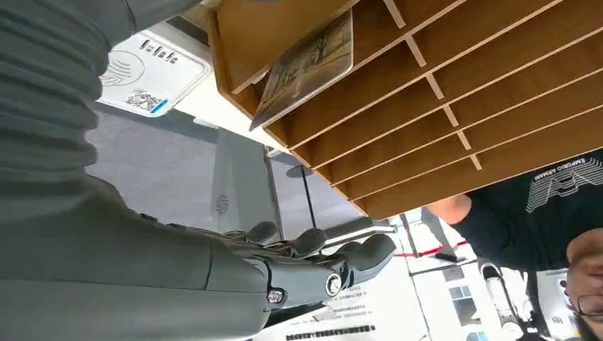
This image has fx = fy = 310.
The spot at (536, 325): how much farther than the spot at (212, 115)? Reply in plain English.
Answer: Approximately 1.171 m.
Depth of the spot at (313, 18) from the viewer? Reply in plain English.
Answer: Close to 0.148 m.
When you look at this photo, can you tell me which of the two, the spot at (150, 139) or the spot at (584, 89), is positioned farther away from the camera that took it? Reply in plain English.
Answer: The spot at (150, 139) sits farther back.
